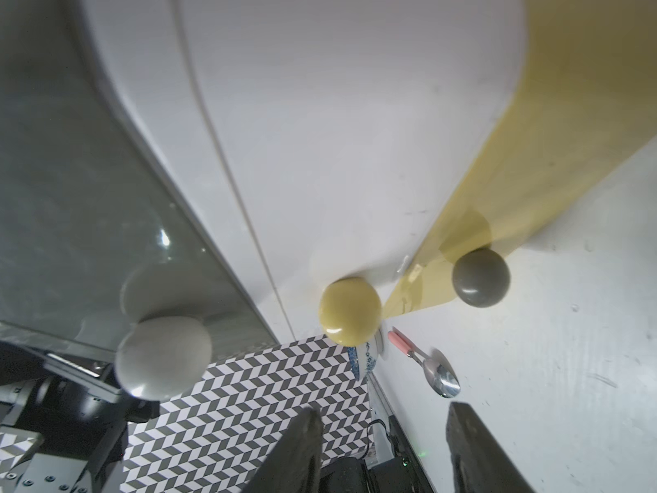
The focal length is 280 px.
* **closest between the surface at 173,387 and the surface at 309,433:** the surface at 309,433
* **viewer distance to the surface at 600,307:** 10 cm
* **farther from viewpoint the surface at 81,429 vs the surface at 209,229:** the surface at 81,429
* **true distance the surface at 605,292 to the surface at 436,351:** 17 cm
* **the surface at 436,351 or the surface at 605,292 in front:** the surface at 605,292
